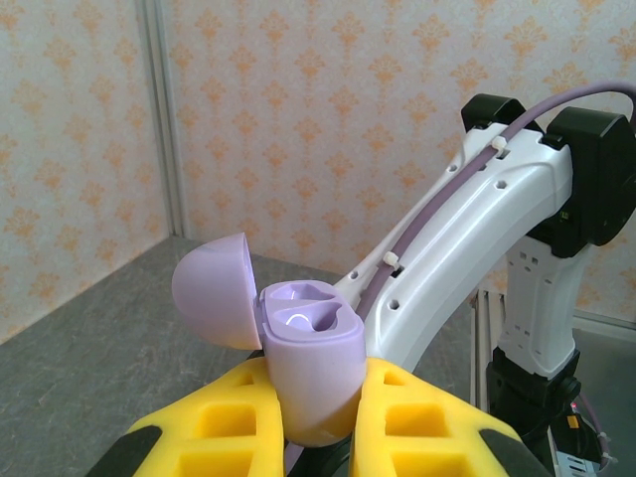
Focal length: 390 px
Q: Tell me if the lavender charging case at (310,358) is farther away than the surface at (538,358). Yes or no?
A: no
Q: Using depth, how far is the surface at (538,358) from the lavender charging case at (310,358)? (Unit: centimeters) Number only.
A: 42.3
Q: Determine the distance from the surface at (228,303) to the surface at (505,43). (Unit: centimeters) Number only.
A: 70.6
